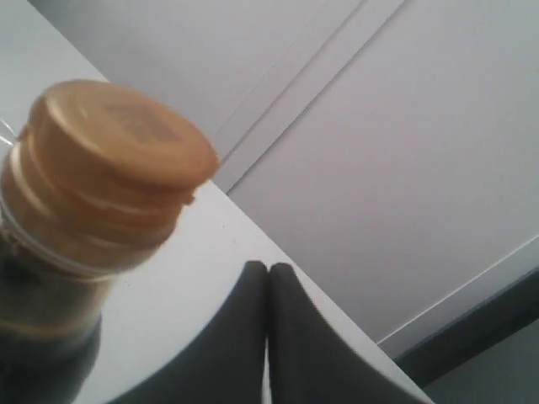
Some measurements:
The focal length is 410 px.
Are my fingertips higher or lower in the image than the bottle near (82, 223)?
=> In the image, the fingertips appear lower than the bottle near (82, 223).
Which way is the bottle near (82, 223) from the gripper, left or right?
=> Left, that's it.
